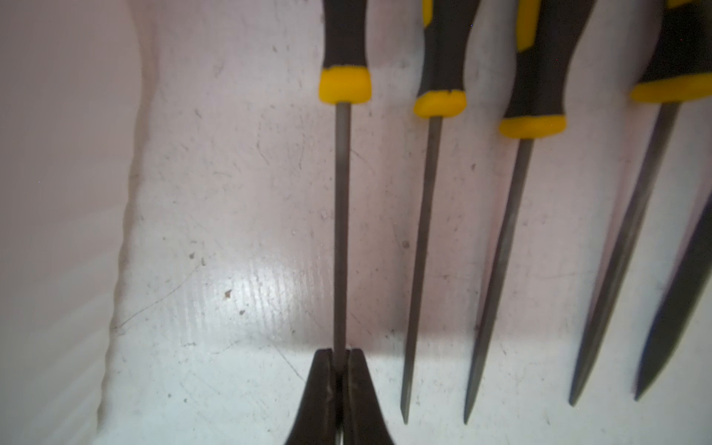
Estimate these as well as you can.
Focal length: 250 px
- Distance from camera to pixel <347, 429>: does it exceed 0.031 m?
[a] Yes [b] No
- a
